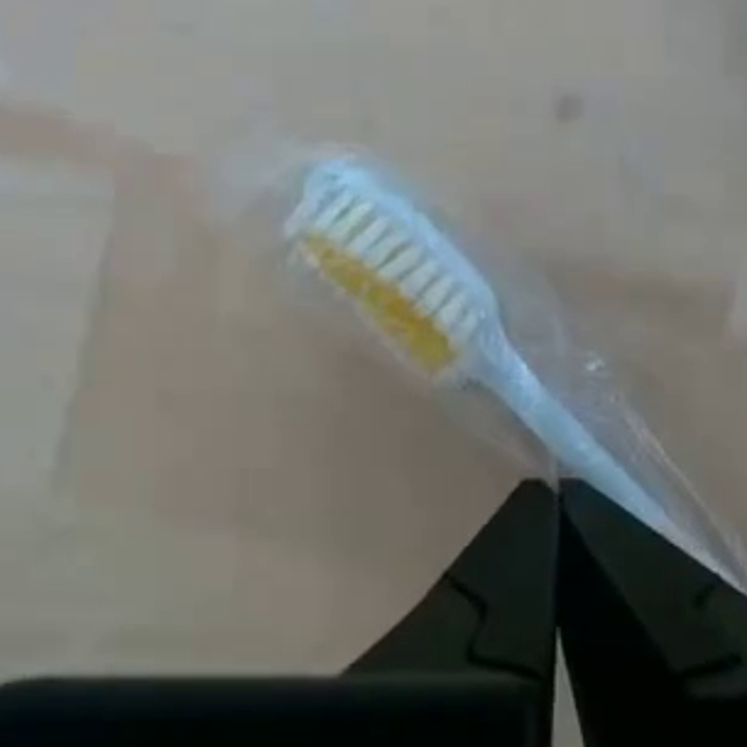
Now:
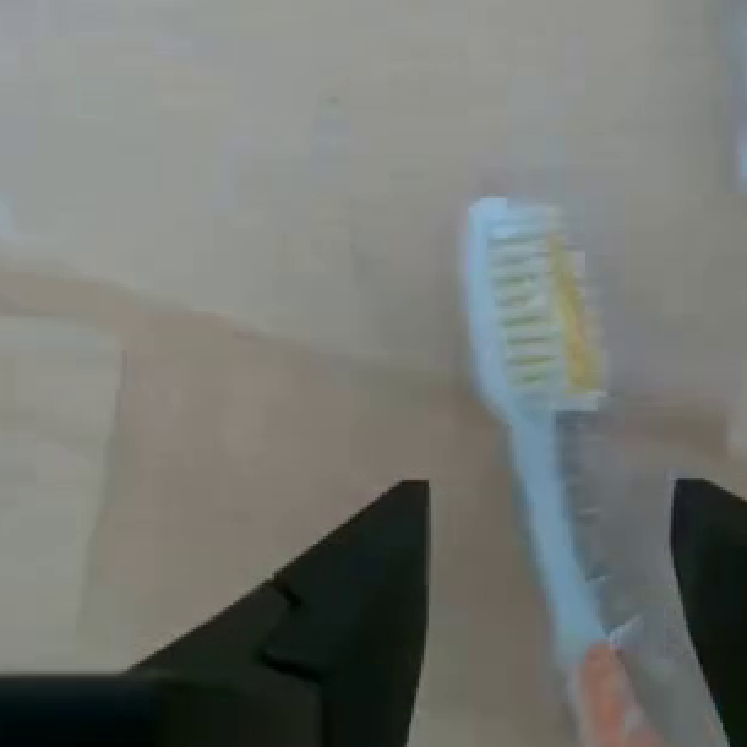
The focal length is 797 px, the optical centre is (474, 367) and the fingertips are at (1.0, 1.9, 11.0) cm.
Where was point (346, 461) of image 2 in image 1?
[333, 325]
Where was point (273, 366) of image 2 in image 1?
[261, 228]
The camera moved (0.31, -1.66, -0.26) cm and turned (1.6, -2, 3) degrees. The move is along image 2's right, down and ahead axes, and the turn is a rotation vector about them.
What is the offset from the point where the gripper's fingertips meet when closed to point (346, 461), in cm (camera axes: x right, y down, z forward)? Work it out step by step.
Same point in image 1: (333, 325)
Lens distortion: small
Corrected for the turn = (333, 325) rotated by (-1.6, 2, -3) degrees = (360, 354)
Parallax in y = 354 − 461 = -107 px
Pixels from centre = 354 − 367 = -13 px
Depth = (focal length × move down − pixels from centre × move ahead) ÷ parallax = (797 × (-1.66) − (-13) × (-0.26)) ÷ (-107) = (-1323.02 − 3.38) ÷ (-107) = -1326.4 ÷ (-107) = 12.4 cm
Right of the camera = (x − centre x) × depth ÷ focal length = (346 − 474) × 12.4 ÷ 797 = -2.0 cm
Down from the camera = (y − centre y) × depth ÷ focal length = (461 − 367) × 12.4 ÷ 797 = 1.5 cm
From the fingertips = (right, down, depth) − fingertips = (-2.0, 1.5, 12.4) − (1.0, 1.9, 11.0) = (-3.0, -0.4, 1.4) cm
Between the fingers? maybe
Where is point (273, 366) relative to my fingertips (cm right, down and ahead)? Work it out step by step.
Same point in image 1: (261, 228)
Lens distortion: small
Corrected for the turn = (261, 228) rotated by (-1.6, 2, -3) degrees = (285, 262)
Parallax in y = 262 − 366 = -104 px
Pixels from centre = 262 − 367 = -105 px
Depth = (focal length × move down − pixels from centre × move ahead) ÷ parallax = (797 × (-1.66) − (-105) × (-0.26)) ÷ (-104) = (-1323.02 − 27.3) ÷ (-104) = -1350.32 ÷ (-104) = 13.0 cm
Right of the camera = (x − centre x) × depth ÷ focal length = (273 − 474) × 13.0 ÷ 797 = -3.3 cm
Down from the camera = (y − centre y) × depth ÷ focal length = (366 − 367) × 13.0 ÷ 797 = 0.0 cm
From the fingertips = (right, down, depth) − fingertips = (-3.3, 0.0, 13.0) − (1.0, 1.9, 11.0) = (-4.3, -1.9, 2.0) cm
Between the fingers? no
